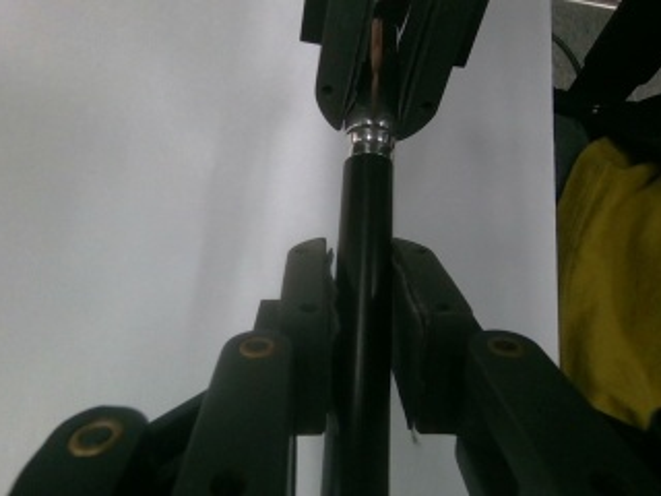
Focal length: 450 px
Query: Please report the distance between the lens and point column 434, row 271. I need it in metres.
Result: approx. 0.087 m
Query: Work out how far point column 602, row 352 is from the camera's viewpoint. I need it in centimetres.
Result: approx. 23.4 cm
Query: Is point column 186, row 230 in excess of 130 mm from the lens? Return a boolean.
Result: true
